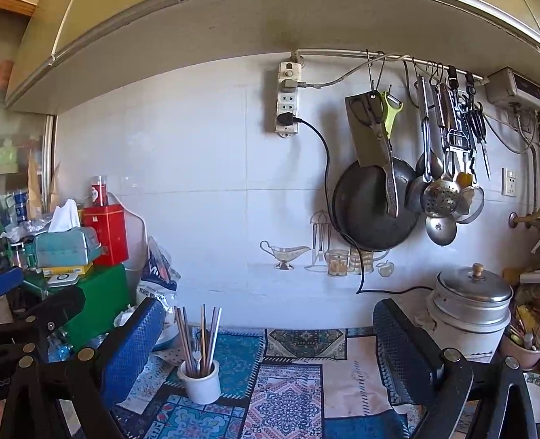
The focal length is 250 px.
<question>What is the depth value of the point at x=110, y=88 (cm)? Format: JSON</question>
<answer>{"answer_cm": 64.3}</answer>
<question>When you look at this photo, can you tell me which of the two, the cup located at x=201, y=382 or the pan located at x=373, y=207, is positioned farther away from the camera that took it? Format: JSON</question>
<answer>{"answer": "pan"}</answer>
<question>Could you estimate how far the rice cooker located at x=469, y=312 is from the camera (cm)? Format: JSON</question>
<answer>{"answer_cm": 38.2}</answer>
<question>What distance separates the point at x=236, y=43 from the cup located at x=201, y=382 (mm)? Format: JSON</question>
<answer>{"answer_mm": 793}</answer>
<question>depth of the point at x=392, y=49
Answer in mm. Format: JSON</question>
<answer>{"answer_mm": 457}</answer>
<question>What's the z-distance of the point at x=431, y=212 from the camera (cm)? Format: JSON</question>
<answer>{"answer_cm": 51.6}</answer>
